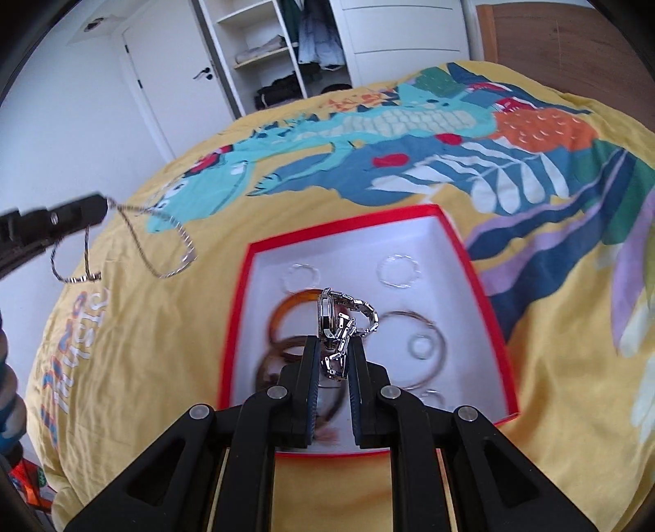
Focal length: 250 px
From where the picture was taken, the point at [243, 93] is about 45.8 in away.
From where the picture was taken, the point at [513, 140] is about 13.0 in away.
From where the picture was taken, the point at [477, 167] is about 12.2 in away.
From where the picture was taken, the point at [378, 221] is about 9.7 in away.
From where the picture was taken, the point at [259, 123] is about 31.5 in away.
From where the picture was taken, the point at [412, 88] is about 27.2 in away.
